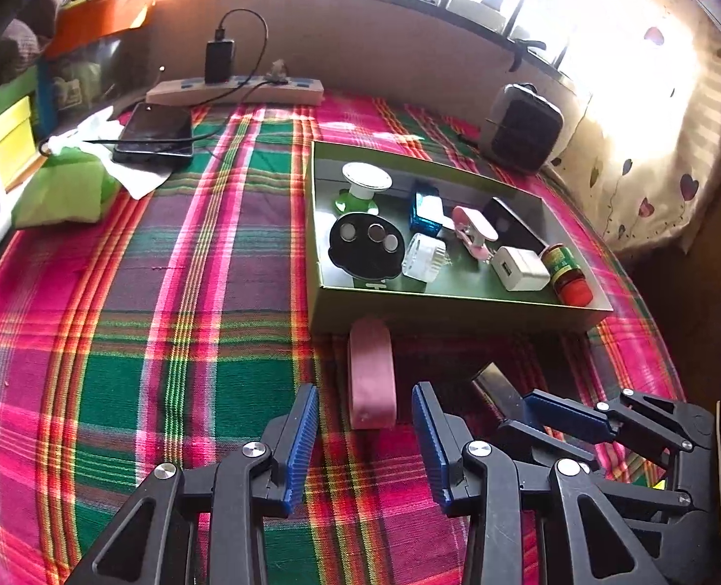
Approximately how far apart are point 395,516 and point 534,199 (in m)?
0.31

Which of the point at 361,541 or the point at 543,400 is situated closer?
the point at 361,541

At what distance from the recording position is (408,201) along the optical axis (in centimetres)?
25.0

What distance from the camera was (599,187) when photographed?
1.614 feet

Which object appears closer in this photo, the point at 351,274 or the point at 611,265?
the point at 351,274

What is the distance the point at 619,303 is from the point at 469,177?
0.823 feet

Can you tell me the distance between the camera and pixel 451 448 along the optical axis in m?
0.08

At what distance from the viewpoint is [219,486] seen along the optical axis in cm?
5.8

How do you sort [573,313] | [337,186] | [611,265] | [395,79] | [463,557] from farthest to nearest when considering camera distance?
[395,79]
[611,265]
[337,186]
[573,313]
[463,557]

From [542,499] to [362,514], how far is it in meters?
0.08

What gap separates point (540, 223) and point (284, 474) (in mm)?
325

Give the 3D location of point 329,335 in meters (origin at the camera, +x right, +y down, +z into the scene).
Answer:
(-0.016, 0.022, 0.154)

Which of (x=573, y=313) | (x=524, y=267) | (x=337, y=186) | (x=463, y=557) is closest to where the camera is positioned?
(x=463, y=557)

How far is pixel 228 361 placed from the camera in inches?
5.20

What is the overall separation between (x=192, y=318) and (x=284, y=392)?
0.203ft

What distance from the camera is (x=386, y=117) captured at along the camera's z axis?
15.92 inches

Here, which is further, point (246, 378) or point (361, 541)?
point (246, 378)

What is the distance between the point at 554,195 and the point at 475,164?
185mm

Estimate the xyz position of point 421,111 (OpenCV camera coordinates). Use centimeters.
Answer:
(11.1, -33.8, 48.7)

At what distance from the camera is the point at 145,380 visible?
0.372ft

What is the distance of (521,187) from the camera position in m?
0.38

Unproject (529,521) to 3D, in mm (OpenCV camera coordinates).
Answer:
(95, 126, 114)

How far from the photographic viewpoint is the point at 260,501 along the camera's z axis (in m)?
0.06
